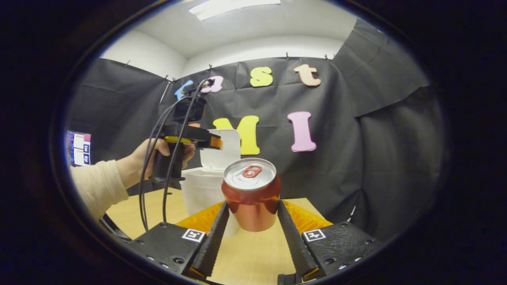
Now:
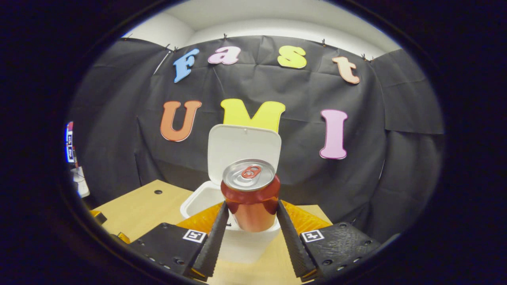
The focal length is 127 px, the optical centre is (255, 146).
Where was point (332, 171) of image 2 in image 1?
[310, 164]
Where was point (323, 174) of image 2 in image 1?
[302, 167]
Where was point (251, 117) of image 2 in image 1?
[235, 129]
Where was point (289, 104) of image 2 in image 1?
[262, 115]
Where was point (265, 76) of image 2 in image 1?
[242, 97]
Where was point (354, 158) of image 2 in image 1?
[329, 149]
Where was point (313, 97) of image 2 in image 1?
[281, 106]
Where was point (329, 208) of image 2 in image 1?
[318, 199]
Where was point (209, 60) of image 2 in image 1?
[201, 90]
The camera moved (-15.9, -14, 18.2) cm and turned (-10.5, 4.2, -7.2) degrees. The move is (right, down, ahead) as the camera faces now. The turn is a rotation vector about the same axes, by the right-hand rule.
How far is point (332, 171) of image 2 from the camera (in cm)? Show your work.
Same point in image 1: (310, 164)
Lens distortion: too large to triangulate
Depth by eye ≈ 60.9 cm
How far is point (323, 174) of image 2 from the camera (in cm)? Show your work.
Same point in image 1: (302, 167)
Lens distortion: too large to triangulate
Depth by eye ≈ 62.1 cm
